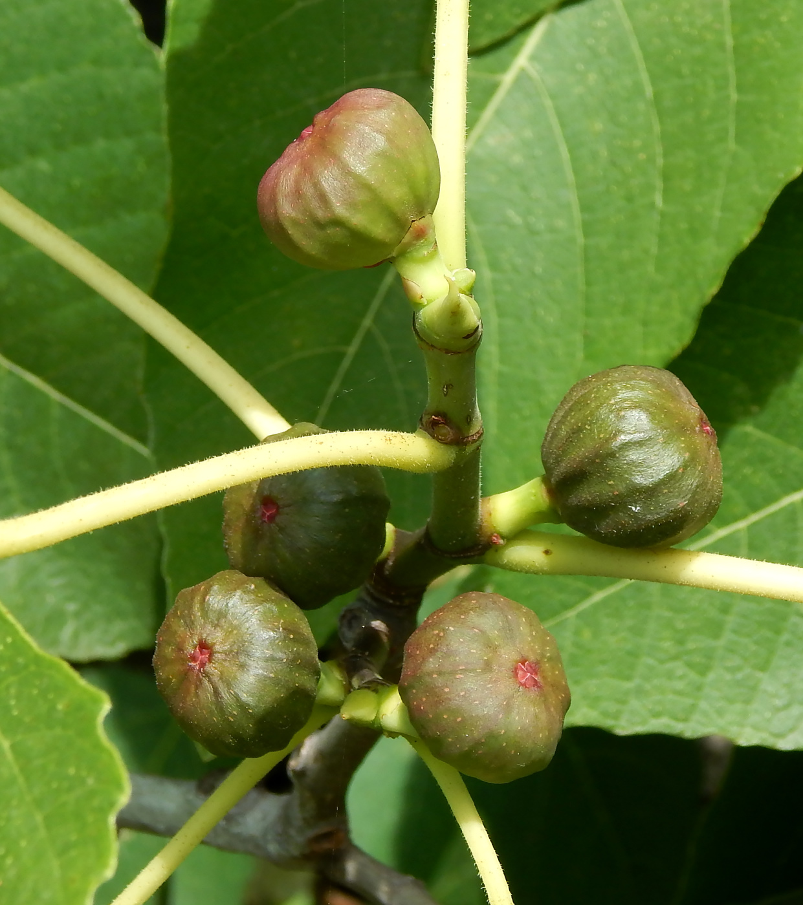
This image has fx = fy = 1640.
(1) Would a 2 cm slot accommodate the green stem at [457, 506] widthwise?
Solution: yes
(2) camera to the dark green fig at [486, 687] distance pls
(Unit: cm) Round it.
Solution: 29 cm
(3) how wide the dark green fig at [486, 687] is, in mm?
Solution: 34 mm
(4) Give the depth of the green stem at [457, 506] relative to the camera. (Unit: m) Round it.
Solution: 0.30 m
